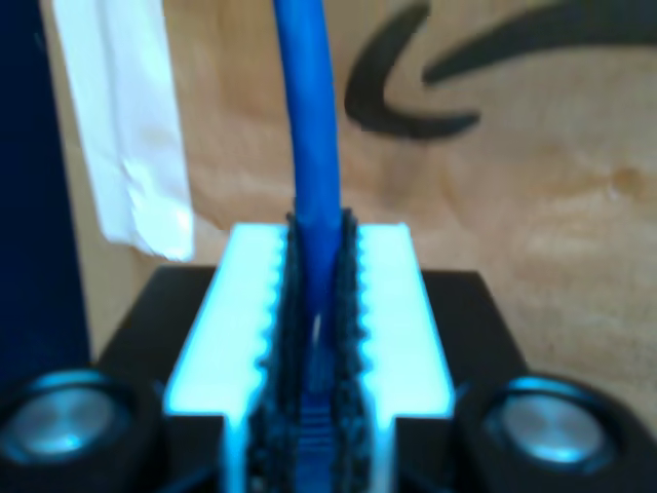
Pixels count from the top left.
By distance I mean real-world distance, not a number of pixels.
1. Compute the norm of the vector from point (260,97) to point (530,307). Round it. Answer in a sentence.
The distance is about 6 inches.
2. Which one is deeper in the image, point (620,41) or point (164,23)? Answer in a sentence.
The farther one is point (164,23).
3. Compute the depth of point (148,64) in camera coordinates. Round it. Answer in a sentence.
It's 11 inches away.
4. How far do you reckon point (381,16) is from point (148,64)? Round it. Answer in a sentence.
That's roughly 4 inches.
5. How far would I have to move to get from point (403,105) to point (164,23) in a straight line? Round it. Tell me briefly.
4 inches or so.
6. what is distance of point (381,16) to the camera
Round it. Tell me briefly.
Around 10 inches.
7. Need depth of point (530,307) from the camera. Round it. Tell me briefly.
11 inches, roughly.
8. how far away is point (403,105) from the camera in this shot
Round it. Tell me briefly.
11 inches, roughly.
